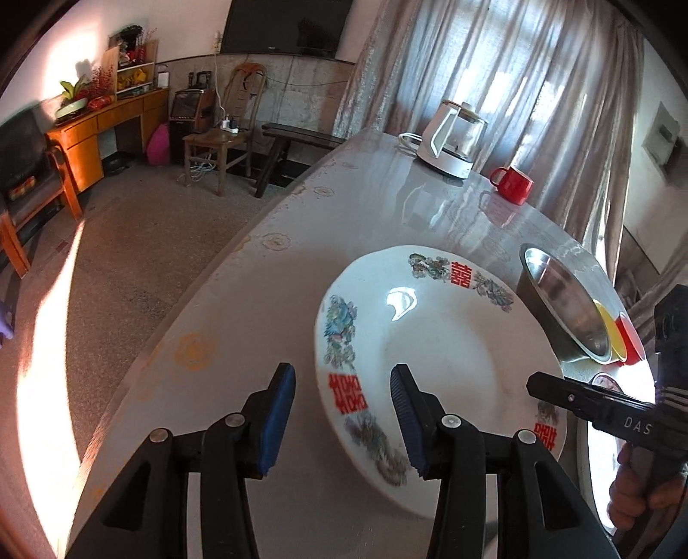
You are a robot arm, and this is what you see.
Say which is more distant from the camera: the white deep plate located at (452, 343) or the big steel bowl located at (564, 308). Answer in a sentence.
Out of the white deep plate located at (452, 343) and the big steel bowl located at (564, 308), the one further from the camera is the big steel bowl.

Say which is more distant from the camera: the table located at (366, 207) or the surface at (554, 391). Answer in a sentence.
Out of the table located at (366, 207) and the surface at (554, 391), the one further from the camera is the table located at (366, 207).

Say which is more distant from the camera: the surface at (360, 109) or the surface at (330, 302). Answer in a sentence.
Out of the surface at (360, 109) and the surface at (330, 302), the one further from the camera is the surface at (360, 109).

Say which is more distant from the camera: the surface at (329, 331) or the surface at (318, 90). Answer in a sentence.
Out of the surface at (329, 331) and the surface at (318, 90), the one further from the camera is the surface at (318, 90).

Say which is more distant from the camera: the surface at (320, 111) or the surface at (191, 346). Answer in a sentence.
Out of the surface at (320, 111) and the surface at (191, 346), the one further from the camera is the surface at (320, 111).

